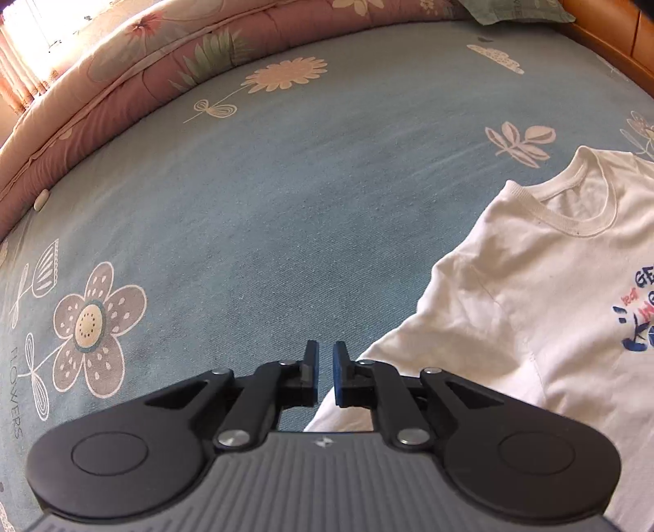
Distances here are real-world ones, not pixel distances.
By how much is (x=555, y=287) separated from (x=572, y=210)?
10.0cm

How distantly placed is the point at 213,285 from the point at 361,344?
13.8cm

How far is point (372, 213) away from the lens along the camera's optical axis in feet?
0.868

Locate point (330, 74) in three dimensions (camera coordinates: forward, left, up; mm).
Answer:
(413, -11, 324)

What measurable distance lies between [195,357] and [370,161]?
0.250m

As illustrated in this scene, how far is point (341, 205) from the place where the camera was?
0.274 metres

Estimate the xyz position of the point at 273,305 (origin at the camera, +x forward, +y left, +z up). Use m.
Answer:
(0.237, 0.039, -0.023)

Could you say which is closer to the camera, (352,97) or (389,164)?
(389,164)

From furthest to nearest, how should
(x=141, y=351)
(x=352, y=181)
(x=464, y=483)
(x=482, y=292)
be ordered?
(x=352, y=181)
(x=141, y=351)
(x=482, y=292)
(x=464, y=483)

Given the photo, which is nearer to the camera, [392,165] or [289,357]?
[289,357]

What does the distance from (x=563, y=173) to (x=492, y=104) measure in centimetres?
14.3

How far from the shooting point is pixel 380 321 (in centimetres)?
21.8

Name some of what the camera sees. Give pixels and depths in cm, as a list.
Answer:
- rolled pink flowered quilt (122, 77): 41.8 cm
- T-shirt (531, 286): 20.6 cm

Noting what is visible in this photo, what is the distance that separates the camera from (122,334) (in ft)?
0.822

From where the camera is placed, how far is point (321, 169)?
11.85 inches

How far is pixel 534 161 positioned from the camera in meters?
0.266

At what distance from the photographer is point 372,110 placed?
34.3 cm

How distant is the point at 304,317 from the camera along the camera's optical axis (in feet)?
0.747
